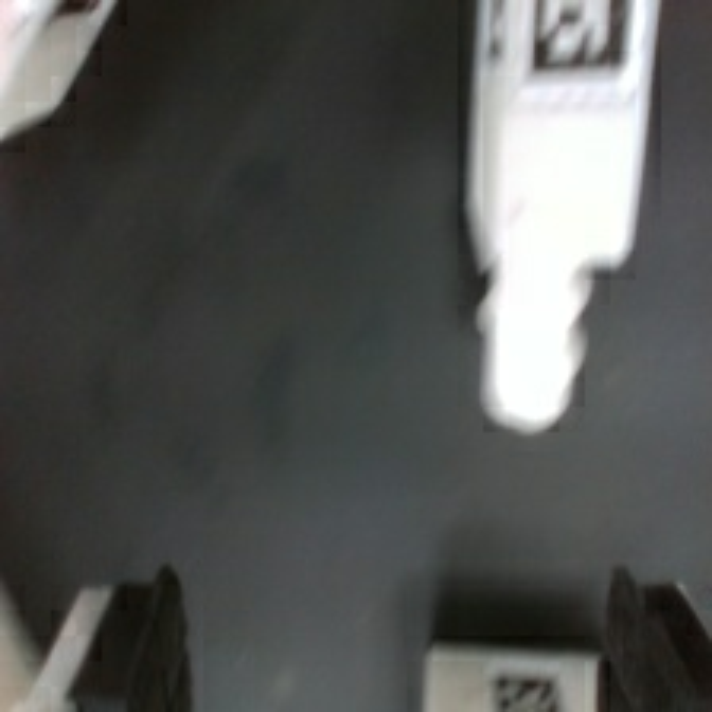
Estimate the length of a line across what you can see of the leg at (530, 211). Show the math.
Actual size ≈ 4.5 cm
Edges: (466, 207), (637, 219)
Size in pixels = sqrt((637 - 466)^2 + (219 - 207)^2) = 171 px
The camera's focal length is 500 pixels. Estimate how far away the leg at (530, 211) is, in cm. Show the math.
Distance = focal length * actual size / size in pixels = 500 * 4.5 / 171 = 13.2 cm
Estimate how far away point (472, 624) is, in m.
0.171
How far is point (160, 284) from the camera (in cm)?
15.0
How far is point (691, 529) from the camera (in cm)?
16.0
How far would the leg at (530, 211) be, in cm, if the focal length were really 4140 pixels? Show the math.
Distance = focal length * actual size / size in pixels = 4140 * 4.5 / 171 = 108.9 cm
